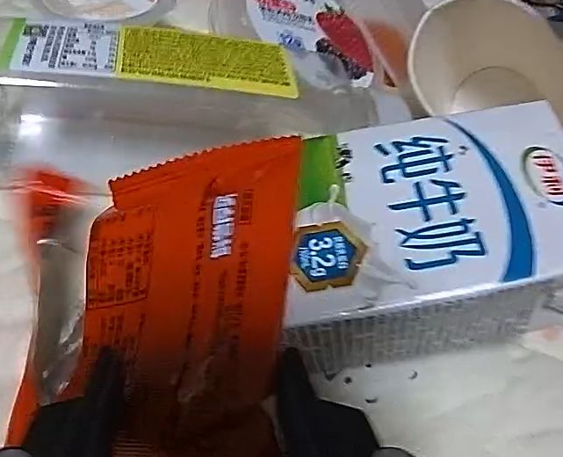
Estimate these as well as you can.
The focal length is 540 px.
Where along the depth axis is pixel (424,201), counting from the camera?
15.0 cm.

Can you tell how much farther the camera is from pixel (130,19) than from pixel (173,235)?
8.0 cm.

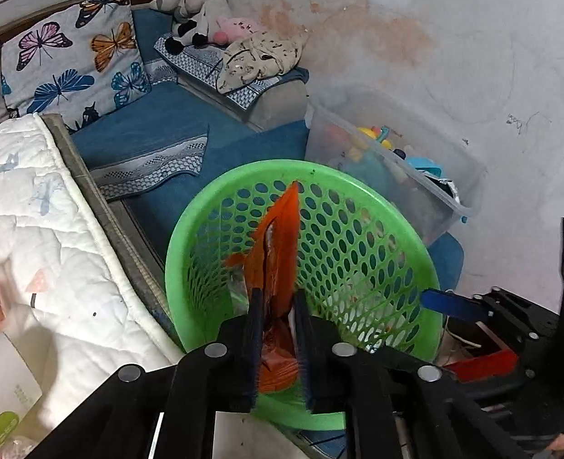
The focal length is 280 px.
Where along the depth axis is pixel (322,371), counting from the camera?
7.3 cm.

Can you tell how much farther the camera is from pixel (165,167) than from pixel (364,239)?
34.4 cm.

